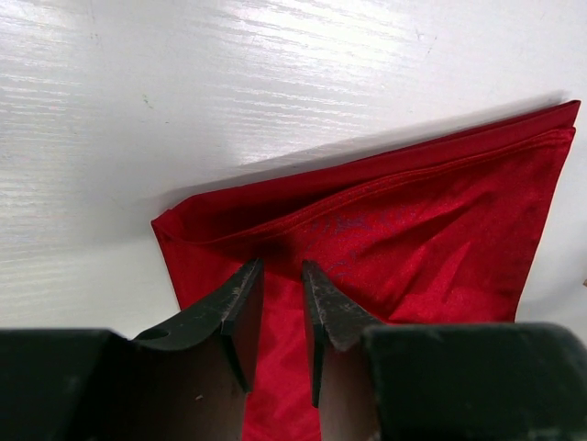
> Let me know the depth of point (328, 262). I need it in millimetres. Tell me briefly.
About 196 millimetres.
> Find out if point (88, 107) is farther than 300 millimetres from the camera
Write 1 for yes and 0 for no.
0
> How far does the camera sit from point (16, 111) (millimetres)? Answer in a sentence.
It's roughly 117 millimetres from the lens.
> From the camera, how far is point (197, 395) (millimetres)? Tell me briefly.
61 millimetres or so.
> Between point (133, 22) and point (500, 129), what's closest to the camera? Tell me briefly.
Should be point (133, 22).
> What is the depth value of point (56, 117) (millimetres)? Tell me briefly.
Roughly 122 millimetres.
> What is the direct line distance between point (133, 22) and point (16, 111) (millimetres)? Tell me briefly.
Roughly 48 millimetres in a straight line.
